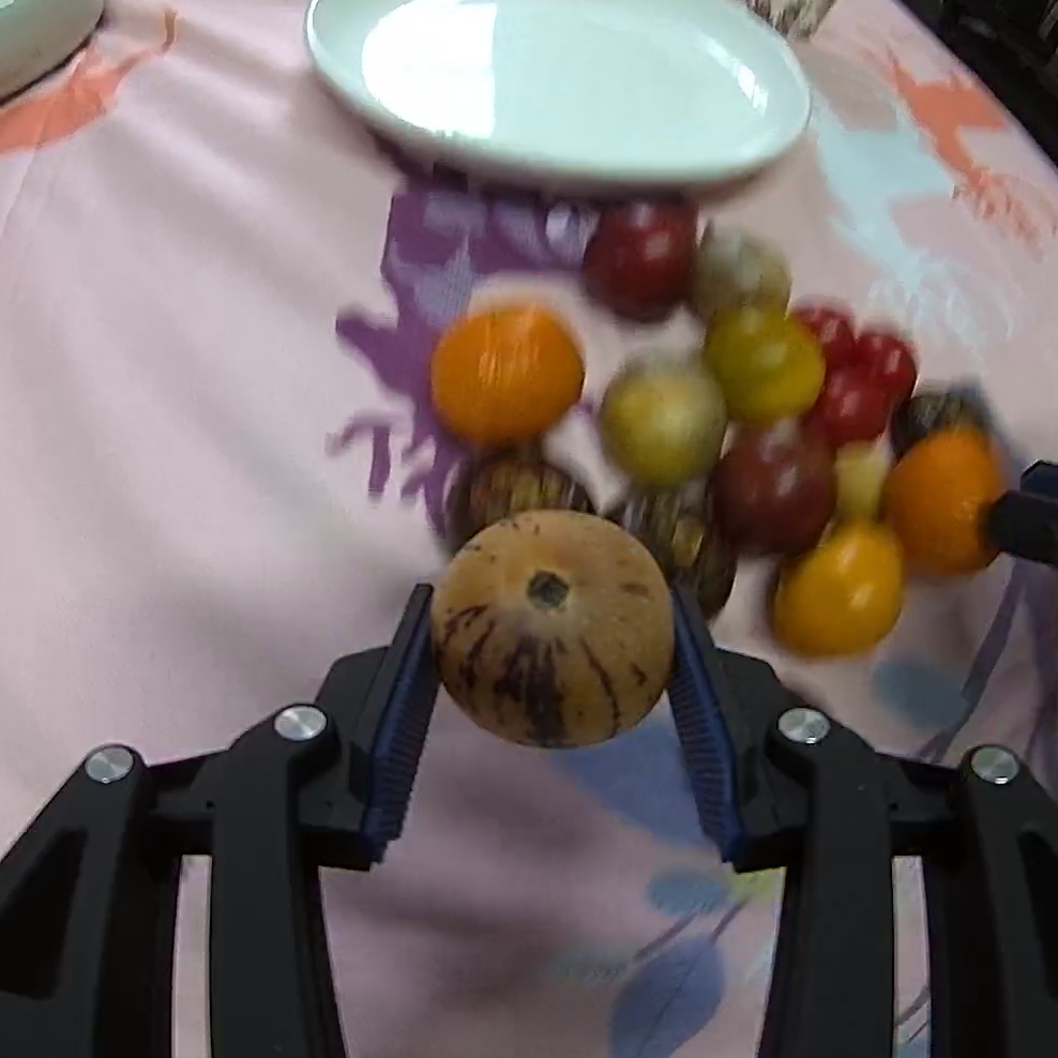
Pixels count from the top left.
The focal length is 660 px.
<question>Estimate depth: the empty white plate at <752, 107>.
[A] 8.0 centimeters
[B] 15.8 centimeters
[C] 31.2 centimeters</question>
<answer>C</answer>
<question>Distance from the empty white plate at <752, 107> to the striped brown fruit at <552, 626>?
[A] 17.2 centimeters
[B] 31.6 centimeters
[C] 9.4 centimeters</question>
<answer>B</answer>
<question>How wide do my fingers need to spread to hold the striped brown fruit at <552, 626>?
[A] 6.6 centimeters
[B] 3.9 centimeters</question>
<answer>B</answer>
